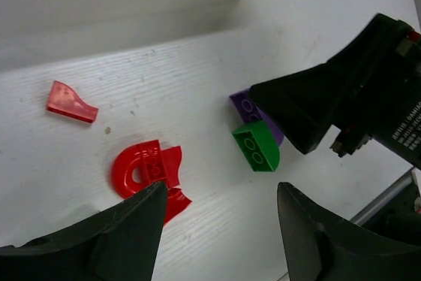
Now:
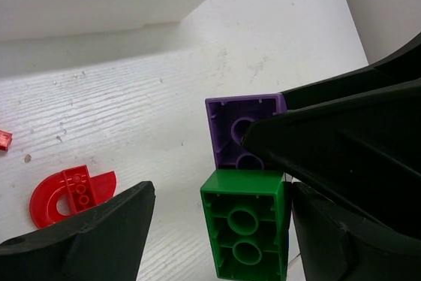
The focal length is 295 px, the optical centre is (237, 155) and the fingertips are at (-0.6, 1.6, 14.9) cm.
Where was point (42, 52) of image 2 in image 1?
[119, 31]
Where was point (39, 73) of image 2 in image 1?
[116, 51]
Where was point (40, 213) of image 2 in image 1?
[119, 180]
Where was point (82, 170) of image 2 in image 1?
[154, 144]
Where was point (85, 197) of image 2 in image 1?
[157, 169]
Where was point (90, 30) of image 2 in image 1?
[160, 9]
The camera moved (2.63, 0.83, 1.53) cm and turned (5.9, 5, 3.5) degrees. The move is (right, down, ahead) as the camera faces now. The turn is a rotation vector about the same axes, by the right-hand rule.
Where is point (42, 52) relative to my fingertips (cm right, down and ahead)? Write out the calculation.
Same point in image 1: (119, 31)
Lens distortion: small
With the camera's turn undone = (119, 31) rotated by (-5.9, -5, -3.5) degrees = (86, 69)
Parallax in x = 86 - 42 = 44 px
Pixels from centre = 86 - 237 = -151 px
Depth = (focal length · move right - pixels from centre · move ahead) / parallax = (295 · 2.63 - (-151) · 1.53) / 44 = (775.85 - (-231.03)) / 44 = 1006.88 / 44 = 22.9 cm
Right of the camera ≈ -15.3 cm
Down from the camera ≈ -8.2 cm
Offset = (right, down, depth) - fingertips = (-15.3, -8.2, 22.9) - (-0.6, 1.6, 14.9) = (-14.7, -9.8, 8.0) cm
Would the fingertips close on that exact spot? no
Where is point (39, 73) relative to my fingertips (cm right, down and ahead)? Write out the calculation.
Same point in image 1: (116, 51)
Lens distortion: small
With the camera's turn undone = (116, 51) rotated by (-5.9, -5, -3.5) degrees = (84, 89)
Parallax in x = 84 - 39 = 45 px
Pixels from centre = 84 - 237 = -153 px
Depth = (focal length · move right - pixels from centre · move ahead) / parallax = (295 · 2.63 - (-153) · 1.53) / 45 = (775.85 - (-234.09)) / 45 = 1009.94 / 45 = 22.4 cm
Right of the camera ≈ -15.3 cm
Down from the camera ≈ -6.4 cm
Offset = (right, down, depth) - fingertips = (-15.3, -6.4, 22.4) - (-0.6, 1.6, 14.9) = (-14.7, -8.0, 7.5) cm
Would the fingertips close on that exact spot? no
